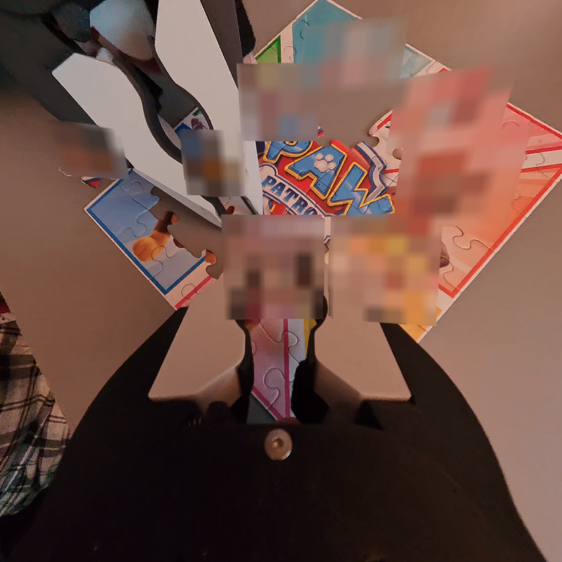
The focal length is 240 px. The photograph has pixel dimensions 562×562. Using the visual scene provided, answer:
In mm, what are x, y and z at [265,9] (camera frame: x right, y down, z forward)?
(-13, -230, 199)

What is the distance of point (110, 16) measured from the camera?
99 mm

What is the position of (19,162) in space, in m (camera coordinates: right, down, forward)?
(-0.208, -0.094, 0.187)

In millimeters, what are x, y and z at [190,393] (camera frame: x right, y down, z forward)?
(-24, 30, 63)

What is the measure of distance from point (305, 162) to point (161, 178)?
0.318ft

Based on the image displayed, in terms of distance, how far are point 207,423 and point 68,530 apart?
0.026 m

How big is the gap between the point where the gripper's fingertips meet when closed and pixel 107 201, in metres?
0.138

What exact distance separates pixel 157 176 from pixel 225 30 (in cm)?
7.0

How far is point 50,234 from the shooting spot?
172mm

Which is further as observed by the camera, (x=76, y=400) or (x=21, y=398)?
(x=21, y=398)

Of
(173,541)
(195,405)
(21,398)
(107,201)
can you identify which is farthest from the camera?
(21,398)

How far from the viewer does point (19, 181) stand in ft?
0.602

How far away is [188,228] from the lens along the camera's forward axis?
0.166m

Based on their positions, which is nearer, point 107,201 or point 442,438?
point 442,438

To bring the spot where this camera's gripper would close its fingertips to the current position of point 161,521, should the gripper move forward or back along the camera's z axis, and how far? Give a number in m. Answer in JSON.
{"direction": "back", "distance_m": 0.113}

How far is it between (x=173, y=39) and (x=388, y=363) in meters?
0.146

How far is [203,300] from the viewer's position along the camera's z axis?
0.314 feet

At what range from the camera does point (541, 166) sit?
0.155 metres

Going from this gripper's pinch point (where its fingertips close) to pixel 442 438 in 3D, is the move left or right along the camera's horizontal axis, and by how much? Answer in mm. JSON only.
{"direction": "right", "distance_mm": 37}

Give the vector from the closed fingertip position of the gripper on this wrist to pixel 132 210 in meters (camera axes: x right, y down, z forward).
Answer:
(-0.109, -0.037, 0.019)

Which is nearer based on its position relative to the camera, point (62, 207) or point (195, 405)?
point (195, 405)

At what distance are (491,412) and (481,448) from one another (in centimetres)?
11.1

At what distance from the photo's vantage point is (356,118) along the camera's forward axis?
0.173 metres

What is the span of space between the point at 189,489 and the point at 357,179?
0.176 meters

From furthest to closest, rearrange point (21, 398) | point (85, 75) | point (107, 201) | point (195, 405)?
point (21, 398)
point (107, 201)
point (85, 75)
point (195, 405)

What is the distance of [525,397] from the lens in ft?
0.428

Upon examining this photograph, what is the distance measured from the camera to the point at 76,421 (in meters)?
0.146
